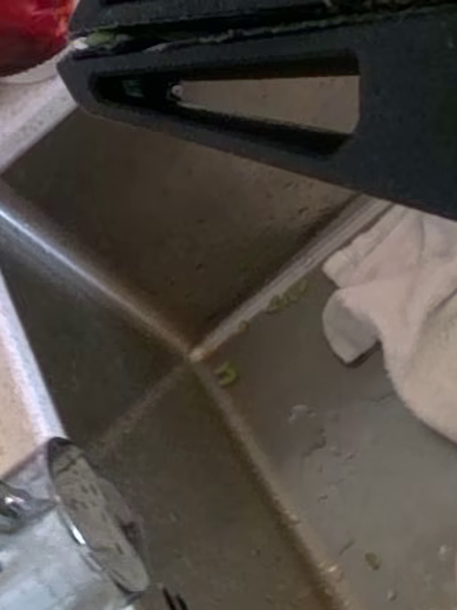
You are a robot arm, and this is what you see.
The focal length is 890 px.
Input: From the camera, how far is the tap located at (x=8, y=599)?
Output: 22.4 centimeters
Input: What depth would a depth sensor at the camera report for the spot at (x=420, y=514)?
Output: 48.9 centimeters
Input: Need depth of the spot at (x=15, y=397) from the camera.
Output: 35.6 centimeters
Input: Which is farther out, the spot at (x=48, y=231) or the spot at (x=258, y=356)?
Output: the spot at (x=258, y=356)
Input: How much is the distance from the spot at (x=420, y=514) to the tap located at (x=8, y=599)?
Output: 30.5 centimeters
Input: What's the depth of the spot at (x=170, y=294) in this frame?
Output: 56.1 centimeters
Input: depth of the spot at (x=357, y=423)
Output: 52.6 centimeters
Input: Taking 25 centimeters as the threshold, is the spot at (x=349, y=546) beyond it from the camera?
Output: yes
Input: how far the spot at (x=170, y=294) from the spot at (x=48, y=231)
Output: 10.3 centimeters
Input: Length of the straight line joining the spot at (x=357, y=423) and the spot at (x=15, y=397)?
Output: 23.1 centimeters
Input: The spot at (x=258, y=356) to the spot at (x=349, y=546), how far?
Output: 12.5 centimeters
